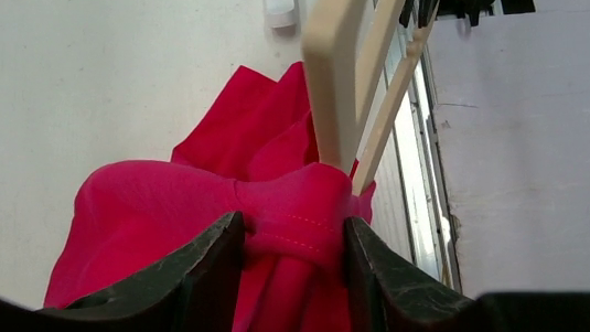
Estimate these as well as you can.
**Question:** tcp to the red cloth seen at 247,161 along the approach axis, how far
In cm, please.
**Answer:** 19.0 cm

